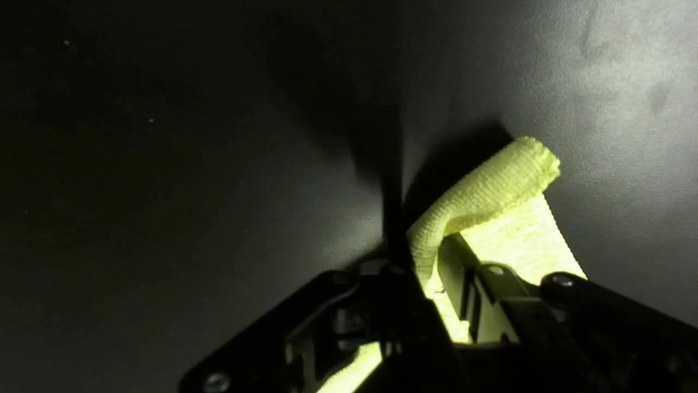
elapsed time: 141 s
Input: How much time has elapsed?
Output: 141 seconds
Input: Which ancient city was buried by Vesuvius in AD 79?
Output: Pompeii was buried by the eruption of Mount Vesuvius in AD 79.
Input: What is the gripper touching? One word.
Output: Cloth
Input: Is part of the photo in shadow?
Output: Yes, much of the photo is in shadow.
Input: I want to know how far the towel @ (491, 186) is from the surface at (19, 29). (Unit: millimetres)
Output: approximately 180 millimeters
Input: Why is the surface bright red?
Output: The surface isn't bright red; it looks dark, mostly black and grey.
